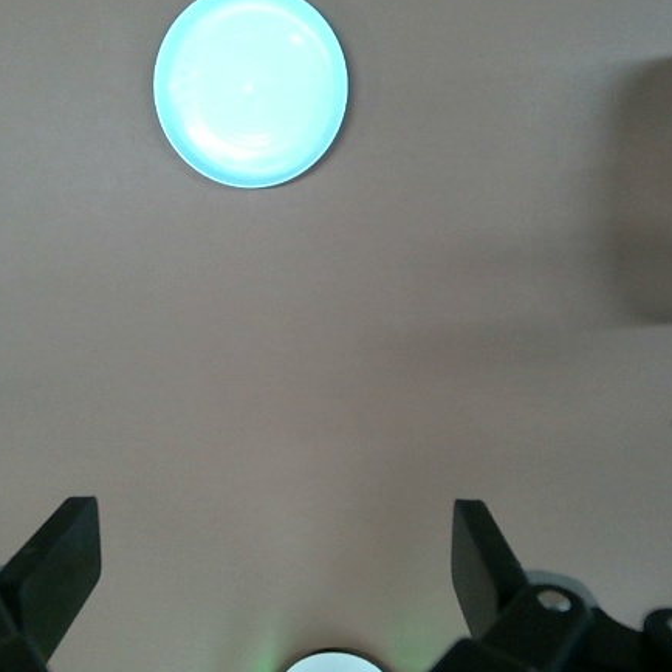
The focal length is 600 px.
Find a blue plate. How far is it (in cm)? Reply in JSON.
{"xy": [251, 82], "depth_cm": 58.0}
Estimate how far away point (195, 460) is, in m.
0.66
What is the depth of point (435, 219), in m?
0.60
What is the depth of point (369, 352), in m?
0.63
